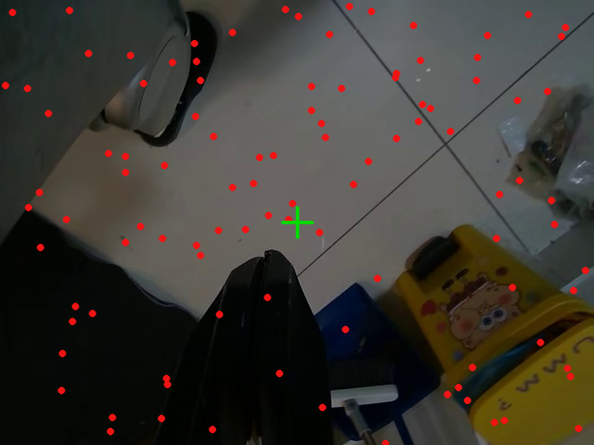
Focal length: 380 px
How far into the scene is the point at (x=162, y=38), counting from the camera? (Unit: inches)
9.2 inches
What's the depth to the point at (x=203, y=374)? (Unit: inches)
2.5 inches
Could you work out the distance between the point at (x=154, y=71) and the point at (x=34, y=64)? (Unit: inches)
6.2 inches
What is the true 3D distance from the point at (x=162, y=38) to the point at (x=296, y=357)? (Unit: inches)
9.2 inches
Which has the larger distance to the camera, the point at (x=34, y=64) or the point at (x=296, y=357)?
the point at (x=34, y=64)
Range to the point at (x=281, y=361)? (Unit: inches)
2.6 inches
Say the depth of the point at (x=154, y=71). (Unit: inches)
9.5 inches
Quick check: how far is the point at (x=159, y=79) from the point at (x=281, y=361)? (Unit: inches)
9.7 inches
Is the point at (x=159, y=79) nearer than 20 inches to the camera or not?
yes
